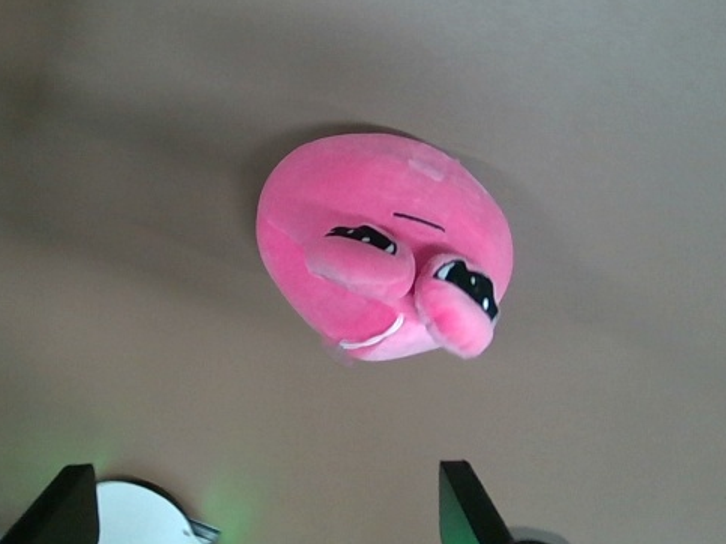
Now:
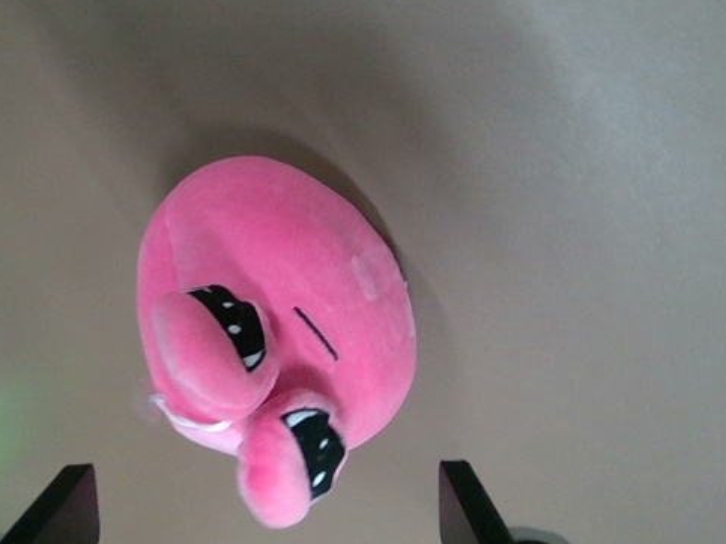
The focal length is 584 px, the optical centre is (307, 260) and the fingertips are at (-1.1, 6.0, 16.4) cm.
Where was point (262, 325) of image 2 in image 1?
[380, 232]
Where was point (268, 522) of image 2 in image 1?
[471, 351]
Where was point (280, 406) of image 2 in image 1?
[427, 272]
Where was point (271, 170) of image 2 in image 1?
[316, 145]
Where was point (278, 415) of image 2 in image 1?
[430, 276]
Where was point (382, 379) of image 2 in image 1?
[485, 229]
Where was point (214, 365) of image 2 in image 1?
[370, 259]
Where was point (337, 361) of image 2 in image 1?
[445, 231]
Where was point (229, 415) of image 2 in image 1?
[399, 292]
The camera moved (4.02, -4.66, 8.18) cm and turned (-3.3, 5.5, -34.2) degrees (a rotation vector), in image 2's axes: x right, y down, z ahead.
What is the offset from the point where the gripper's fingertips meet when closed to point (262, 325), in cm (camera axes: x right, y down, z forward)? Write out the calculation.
In image 1: (380, 232)
Lens distortion: small
Without the rotation = (380, 232) rotated by (3.3, -5.5, 34.2) degrees = (340, 230)
Parallax in y = 230 − 325 = -95 px
Pixels from centre = 230 − 260 = -30 px
Depth = (focal length × move down − pixels from centre × move ahead) / parallax = (584 × (-4.66) − (-30) × 8.18) / (-95) = (-2721.44 − (-245.4)) / (-95) = -2476.04 / (-95) = 26.1 cm
Right of the camera = (x − centre x) × depth / focal length = (262 − 307) × 26.1 / 584 = -2.0 cm
Down from the camera = (y − centre y) × depth / focal length = (325 − 260) × 26.1 / 584 = 2.9 cm
Offset = (right, down, depth) − fingertips = (-2.0, 2.9, 26.1) − (-1.1, 6.0, 16.4) = (-0.9, -3.1, 9.7) cm
Between the fingers? no
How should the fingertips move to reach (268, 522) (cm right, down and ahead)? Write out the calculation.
In image 1: (471, 351)
Lens distortion: small
Without the rotation = (471, 351) rotated by (3.3, -5.5, 34.2) degrees = (347, 376)
Parallax in y = 376 − 522 = -146 px
Pixels from centre = 376 − 260 = 116 px
Depth = (focal length × move down − pixels from centre × move ahead) / parallax = (584 × (-4.66) − 116 × 8.18) / (-146) = (-2721.44 − 948.88) / (-146) = -3670.32 / (-146) = 25.1 cm
Right of the camera = (x − centre x) × depth / focal length = (268 − 307) × 25.1 / 584 = -1.7 cm
Down from the camera = (y − centre y) × depth / focal length = (522 − 260) × 25.1 / 584 = 11.3 cm
Offset = (right, down, depth) − fingertips = (-1.7, 11.3, 25.1) − (-1.1, 6.0, 16.4) = (-0.6, 5.3, 8.7) cm
Between the fingers? no
